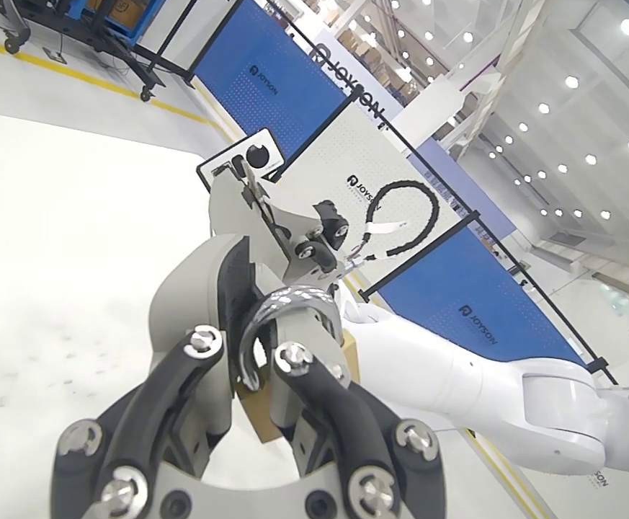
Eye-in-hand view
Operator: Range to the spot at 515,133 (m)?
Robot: 6.760 m
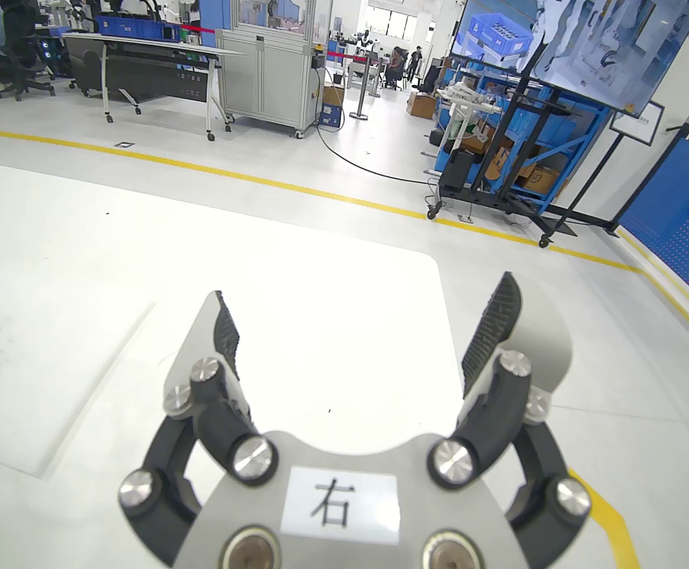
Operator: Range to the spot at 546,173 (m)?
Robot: 2.288 m
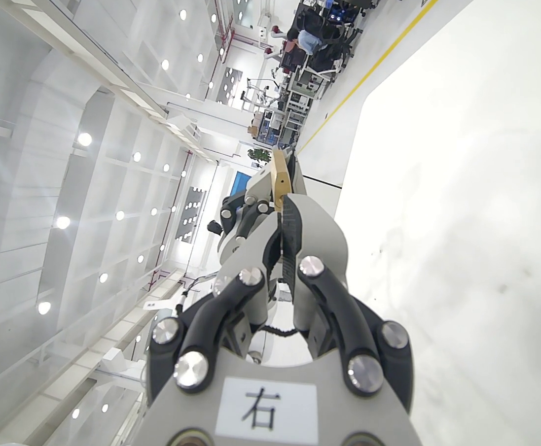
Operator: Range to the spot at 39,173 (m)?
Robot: 3.289 m
